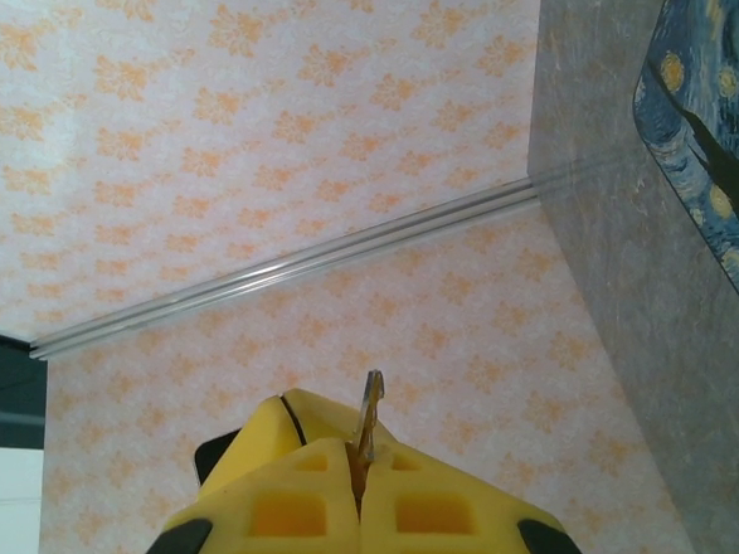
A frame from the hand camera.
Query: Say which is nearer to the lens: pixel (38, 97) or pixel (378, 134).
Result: Pixel (38, 97)
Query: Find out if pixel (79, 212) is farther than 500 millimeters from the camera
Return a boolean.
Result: True
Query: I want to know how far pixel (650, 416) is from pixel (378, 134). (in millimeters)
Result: ~453 millimeters
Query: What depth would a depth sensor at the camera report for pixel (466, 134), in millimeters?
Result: ~659 millimeters
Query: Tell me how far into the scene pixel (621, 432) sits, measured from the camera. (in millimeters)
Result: ~648 millimeters
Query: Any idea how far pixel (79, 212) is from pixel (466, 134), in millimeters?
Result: ~517 millimeters
